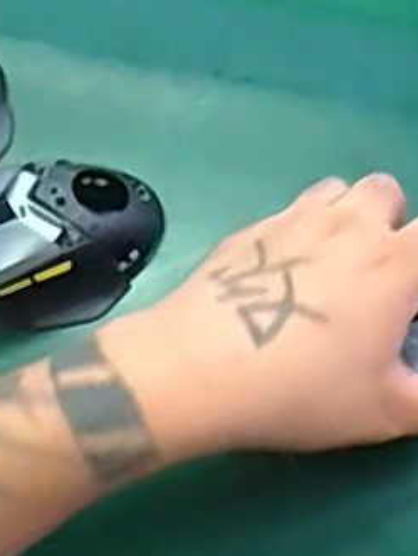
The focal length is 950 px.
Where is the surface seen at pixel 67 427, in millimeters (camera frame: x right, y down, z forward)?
(-46, 49, 318)

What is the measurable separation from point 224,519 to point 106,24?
257 mm

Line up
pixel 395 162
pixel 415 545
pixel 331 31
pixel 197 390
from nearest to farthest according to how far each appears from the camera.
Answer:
pixel 197 390
pixel 415 545
pixel 395 162
pixel 331 31

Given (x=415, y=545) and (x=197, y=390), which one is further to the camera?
(x=415, y=545)

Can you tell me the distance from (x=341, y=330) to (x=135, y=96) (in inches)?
7.78

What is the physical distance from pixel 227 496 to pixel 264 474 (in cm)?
1.9

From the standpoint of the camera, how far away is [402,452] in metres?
0.402

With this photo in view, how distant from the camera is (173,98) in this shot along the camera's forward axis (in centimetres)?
47.7

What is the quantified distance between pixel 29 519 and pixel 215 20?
0.279 m

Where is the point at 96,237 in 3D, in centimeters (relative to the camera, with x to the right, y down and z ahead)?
(-5.0, -1.8, 42.7)

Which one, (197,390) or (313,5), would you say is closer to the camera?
(197,390)

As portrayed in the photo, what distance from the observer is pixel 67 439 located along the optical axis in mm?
318

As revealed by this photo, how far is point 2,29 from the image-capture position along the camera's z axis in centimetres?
49.8

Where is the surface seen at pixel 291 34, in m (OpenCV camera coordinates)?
(0.042, -0.126, 0.486)

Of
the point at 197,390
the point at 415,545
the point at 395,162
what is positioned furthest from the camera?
the point at 395,162

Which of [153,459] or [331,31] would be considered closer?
[153,459]

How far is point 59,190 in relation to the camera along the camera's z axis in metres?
0.425

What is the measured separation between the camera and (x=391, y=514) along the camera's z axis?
15.42 inches

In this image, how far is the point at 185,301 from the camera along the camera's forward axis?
13.60 inches

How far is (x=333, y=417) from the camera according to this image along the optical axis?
33.7 cm

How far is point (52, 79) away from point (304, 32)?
13.1 centimetres

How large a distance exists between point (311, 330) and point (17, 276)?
147mm

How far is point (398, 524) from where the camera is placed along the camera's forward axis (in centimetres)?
38.9
